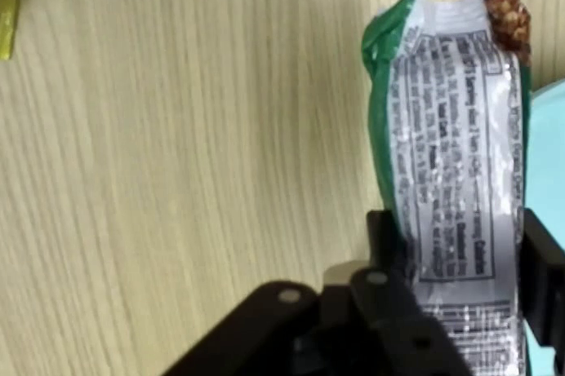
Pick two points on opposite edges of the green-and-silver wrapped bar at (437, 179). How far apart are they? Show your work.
True size ≈ 3.5 cm
Edges: (378, 179), (525, 179)
Size in the image = 525 − 378 = 147 px
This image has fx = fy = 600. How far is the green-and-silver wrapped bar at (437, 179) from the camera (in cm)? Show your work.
Distance = focal length × true size / size in the image = 600 × 3.5 / 147 = 14.3 cm
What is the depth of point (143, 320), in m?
0.267
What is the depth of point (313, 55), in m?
0.239
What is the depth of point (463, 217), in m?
0.145
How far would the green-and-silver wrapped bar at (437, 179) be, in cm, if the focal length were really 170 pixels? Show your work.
Distance = focal length × true size / size in the image = 170 × 3.5 / 147 = 4.0 cm
